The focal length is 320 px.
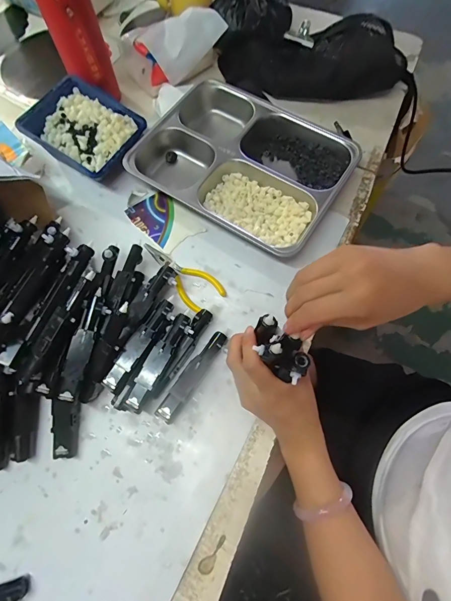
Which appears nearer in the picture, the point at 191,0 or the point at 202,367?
the point at 202,367

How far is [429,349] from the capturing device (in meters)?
1.106

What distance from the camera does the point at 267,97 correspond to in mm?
524

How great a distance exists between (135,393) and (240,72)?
52.2 centimetres

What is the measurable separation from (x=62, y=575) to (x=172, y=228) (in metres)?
0.412

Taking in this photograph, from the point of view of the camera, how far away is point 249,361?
306 mm

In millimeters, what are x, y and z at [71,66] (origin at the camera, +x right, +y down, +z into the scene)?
(-217, -330, 458)

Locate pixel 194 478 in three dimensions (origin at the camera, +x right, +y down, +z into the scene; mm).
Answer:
(-35, 197, 359)

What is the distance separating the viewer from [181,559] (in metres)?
0.330

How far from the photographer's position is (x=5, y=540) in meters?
0.345

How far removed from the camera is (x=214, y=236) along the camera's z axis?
1.469ft

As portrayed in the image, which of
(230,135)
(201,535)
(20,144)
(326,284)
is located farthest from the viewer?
(230,135)

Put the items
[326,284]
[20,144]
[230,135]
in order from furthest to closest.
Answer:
[230,135] → [20,144] → [326,284]

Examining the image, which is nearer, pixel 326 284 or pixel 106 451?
pixel 326 284

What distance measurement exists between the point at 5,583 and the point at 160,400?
22.3 centimetres

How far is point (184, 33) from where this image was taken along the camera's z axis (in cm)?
49.3

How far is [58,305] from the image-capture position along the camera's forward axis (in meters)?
0.350

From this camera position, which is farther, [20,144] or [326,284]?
[20,144]

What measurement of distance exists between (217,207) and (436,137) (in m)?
1.217

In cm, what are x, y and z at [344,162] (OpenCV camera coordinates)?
(16.8, -19.4, 45.7)

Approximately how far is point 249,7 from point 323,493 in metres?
0.672

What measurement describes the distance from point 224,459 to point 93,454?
5.87 inches

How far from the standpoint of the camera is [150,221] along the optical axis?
457mm
